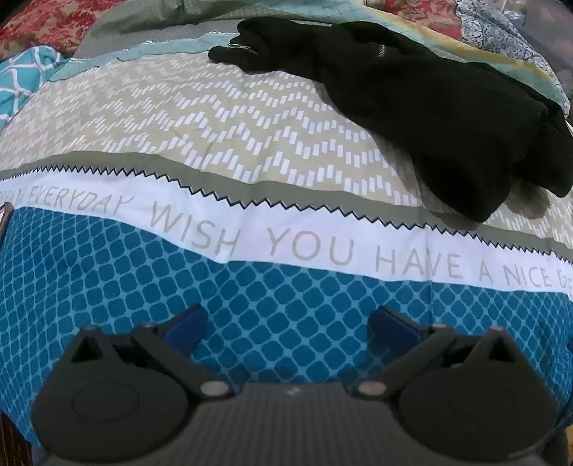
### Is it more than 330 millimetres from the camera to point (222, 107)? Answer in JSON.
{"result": false}

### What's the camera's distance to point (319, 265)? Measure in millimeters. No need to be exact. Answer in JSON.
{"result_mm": 152}

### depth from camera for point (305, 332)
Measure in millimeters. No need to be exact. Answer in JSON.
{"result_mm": 130}

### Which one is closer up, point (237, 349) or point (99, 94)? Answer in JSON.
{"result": "point (237, 349)"}

